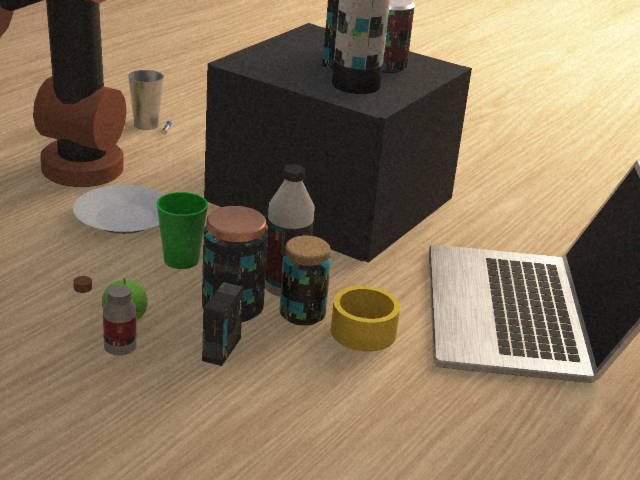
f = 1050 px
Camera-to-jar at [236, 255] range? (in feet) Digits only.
4.6
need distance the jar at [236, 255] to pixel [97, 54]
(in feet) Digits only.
1.7
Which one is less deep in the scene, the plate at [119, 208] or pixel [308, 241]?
pixel [308, 241]
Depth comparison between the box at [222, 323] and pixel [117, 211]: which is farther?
pixel [117, 211]
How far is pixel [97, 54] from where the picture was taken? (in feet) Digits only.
5.7
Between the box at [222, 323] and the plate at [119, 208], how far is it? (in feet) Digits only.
1.5
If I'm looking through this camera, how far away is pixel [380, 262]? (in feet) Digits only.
5.4
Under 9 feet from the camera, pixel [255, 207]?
Yes
